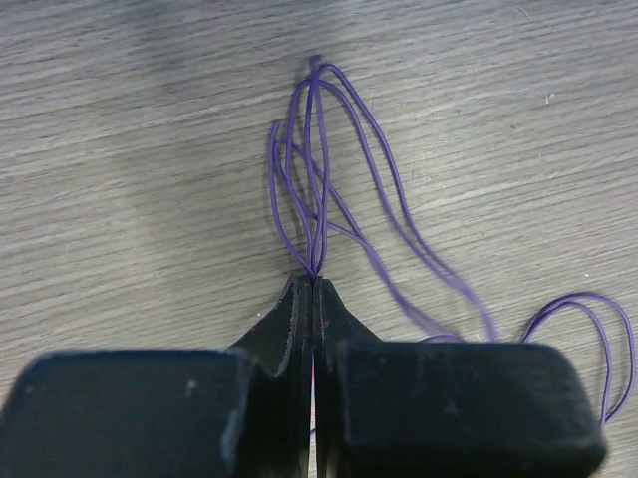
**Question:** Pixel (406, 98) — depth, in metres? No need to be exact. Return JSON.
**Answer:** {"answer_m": 0.14}

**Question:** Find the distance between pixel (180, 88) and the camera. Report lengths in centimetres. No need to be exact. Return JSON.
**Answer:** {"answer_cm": 13}

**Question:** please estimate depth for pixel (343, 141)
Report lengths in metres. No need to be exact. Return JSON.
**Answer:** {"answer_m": 0.14}

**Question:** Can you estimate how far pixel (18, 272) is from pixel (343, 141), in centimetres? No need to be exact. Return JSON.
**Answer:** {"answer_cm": 13}

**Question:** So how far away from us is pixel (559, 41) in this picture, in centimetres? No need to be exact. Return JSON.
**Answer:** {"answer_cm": 14}

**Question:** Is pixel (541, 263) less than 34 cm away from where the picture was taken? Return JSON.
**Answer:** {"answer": true}

